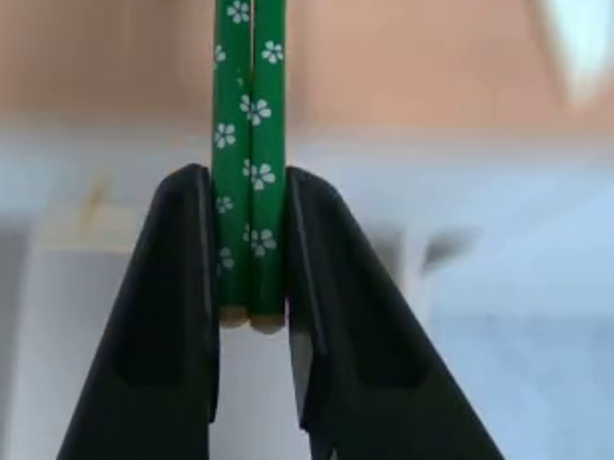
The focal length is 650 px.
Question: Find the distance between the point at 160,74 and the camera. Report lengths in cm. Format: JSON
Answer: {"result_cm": 22.6}

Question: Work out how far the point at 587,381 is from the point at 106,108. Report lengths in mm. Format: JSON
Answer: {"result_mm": 934}

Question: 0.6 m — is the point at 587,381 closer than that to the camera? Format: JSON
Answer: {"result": false}

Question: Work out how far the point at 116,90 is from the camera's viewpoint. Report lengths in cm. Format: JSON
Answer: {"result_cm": 22.2}

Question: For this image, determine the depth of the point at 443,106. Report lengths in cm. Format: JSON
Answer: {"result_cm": 24.2}

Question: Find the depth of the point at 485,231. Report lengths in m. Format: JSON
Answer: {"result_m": 0.345}

